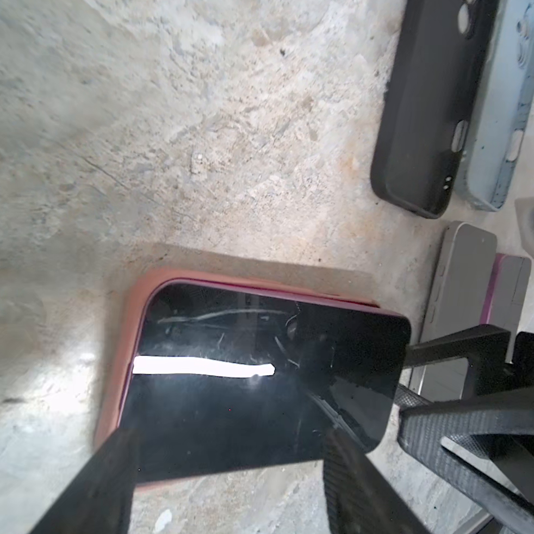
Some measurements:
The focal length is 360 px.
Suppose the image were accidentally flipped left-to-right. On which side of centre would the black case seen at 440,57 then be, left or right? Left.
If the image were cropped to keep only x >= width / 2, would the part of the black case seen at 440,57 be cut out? No.
